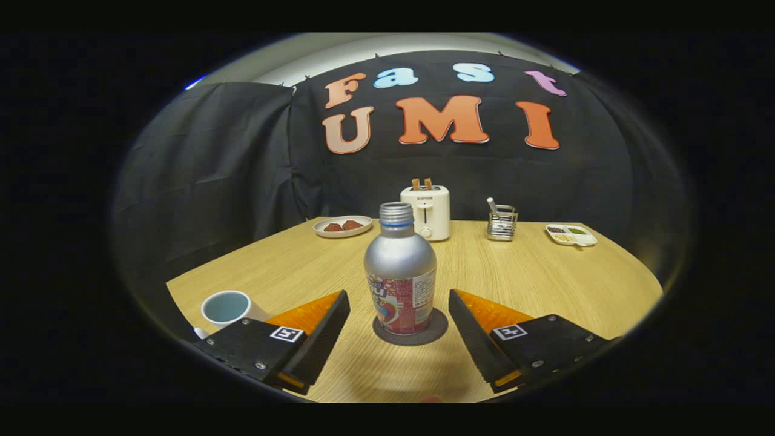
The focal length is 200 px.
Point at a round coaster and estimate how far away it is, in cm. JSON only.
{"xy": [434, 332], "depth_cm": 21.0}
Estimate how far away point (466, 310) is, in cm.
10.7
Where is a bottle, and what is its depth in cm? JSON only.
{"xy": [399, 259], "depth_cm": 16.4}
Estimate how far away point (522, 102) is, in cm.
50.9
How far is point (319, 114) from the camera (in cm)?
88.2
